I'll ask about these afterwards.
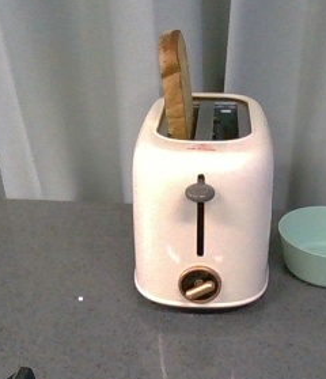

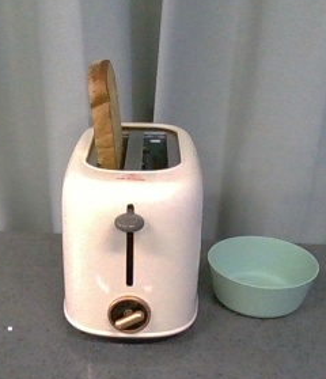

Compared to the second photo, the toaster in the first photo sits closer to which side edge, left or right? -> right
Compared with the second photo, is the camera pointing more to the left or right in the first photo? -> left
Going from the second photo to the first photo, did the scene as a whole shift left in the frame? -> no
